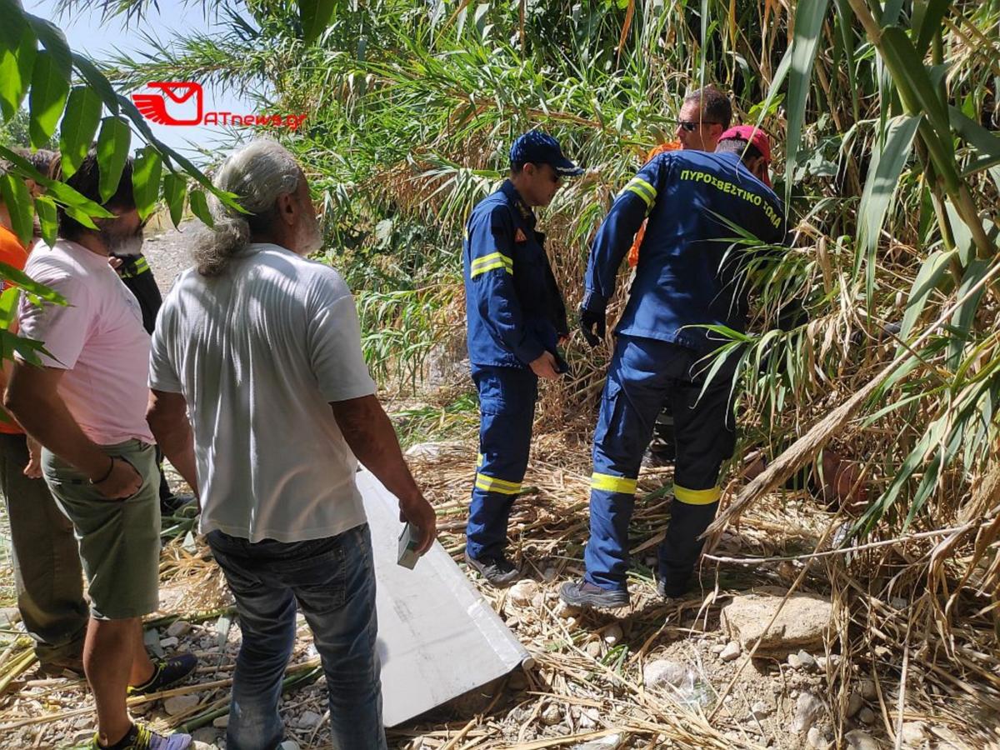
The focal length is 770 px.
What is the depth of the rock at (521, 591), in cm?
281.4
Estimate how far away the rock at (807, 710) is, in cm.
212.7
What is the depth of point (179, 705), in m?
2.389
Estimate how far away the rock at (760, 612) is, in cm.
226.6
